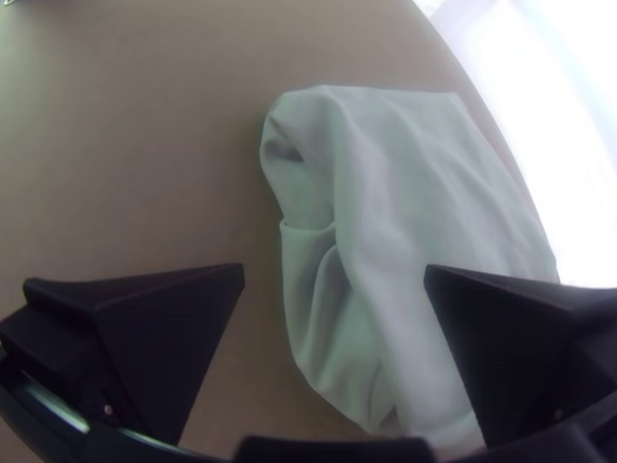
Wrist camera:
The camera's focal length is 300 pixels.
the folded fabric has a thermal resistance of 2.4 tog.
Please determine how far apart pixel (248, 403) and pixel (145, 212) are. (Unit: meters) 0.135 m.
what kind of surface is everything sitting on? it's a plain, smooth brownish surface with a bright area past its edge.
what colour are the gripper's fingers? they're black or very dark.
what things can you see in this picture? there's a crumpled piece of fabric and two dark gripper fingers.
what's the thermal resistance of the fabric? 2.4 tog
